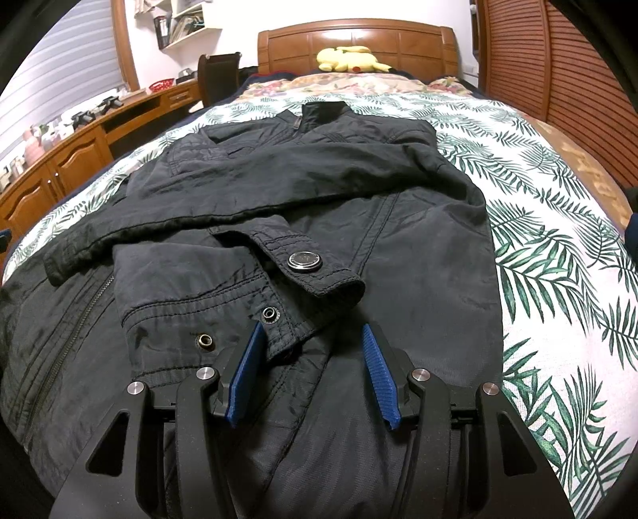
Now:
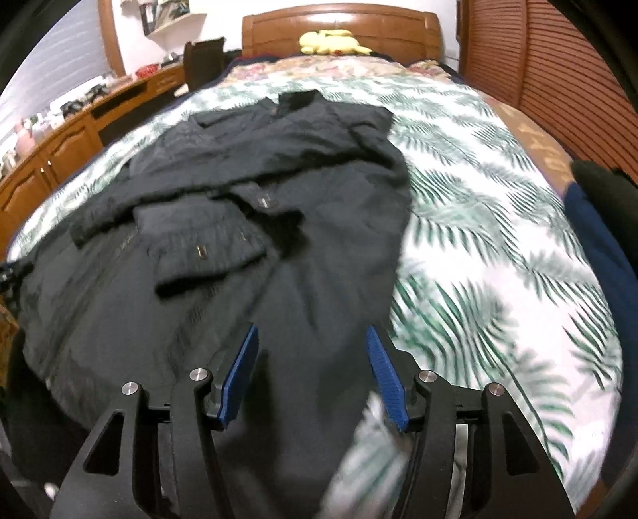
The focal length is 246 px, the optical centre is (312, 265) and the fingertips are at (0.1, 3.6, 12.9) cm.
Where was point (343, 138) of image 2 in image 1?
[394, 154]
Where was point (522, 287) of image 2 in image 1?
[608, 354]
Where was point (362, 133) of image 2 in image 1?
[417, 149]
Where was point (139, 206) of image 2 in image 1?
[120, 242]
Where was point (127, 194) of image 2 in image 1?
[109, 222]
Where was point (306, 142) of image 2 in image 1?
[347, 158]
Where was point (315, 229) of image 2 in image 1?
[381, 298]
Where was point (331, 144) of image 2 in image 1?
[380, 161]
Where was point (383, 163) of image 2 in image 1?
[450, 191]
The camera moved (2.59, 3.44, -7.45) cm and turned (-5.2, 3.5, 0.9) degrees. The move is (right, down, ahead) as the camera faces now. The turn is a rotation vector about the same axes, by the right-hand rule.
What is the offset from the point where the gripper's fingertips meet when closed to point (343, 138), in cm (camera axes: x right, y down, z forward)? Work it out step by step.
Same point in image 1: (394, 154)
Lens distortion: too large to triangulate
Depth ~ 26.5 cm
Right of the camera ~ 3.7 cm
Down from the camera ~ -15.1 cm
Offset = (right, down, depth) - fingertips = (3.7, -15.1, 26.5) - (0.1, 3.6, 12.9) = (3.6, -18.7, 13.6) cm
Between the fingers? no
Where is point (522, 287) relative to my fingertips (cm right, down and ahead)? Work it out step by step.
Same point in image 1: (608, 354)
Lens distortion: too large to triangulate
Depth ~ 15.3 cm
Right of the camera ~ 18.0 cm
Down from the camera ~ 1.9 cm
Offset = (right, down, depth) - fingertips = (18.0, 1.9, 15.3) - (0.1, 3.6, 12.9) = (17.9, -1.7, 2.4) cm
Between the fingers? no
